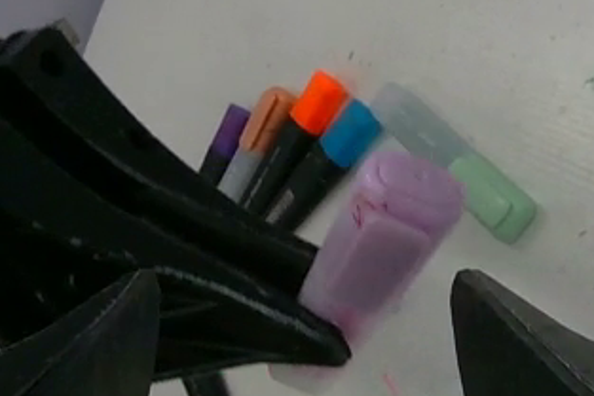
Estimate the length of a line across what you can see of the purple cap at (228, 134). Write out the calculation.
Real size ≈ 3.4 cm
Opposite edges: (221, 153), (241, 106)
Size in the image = √((241 − 221)² + (153 − 106)²) = 51 px
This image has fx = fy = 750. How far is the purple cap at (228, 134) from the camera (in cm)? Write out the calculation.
Distance = focal length × real size ÷ size in the image = 750 × 3.4 ÷ 51 = 50.0 cm
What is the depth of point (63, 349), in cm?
10.0
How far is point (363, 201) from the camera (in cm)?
16.1
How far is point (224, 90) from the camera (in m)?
0.542
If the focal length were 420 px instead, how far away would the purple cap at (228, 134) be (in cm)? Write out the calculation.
Distance = focal length × real size ÷ size in the image = 420 × 3.4 ÷ 51 = 28.0 cm
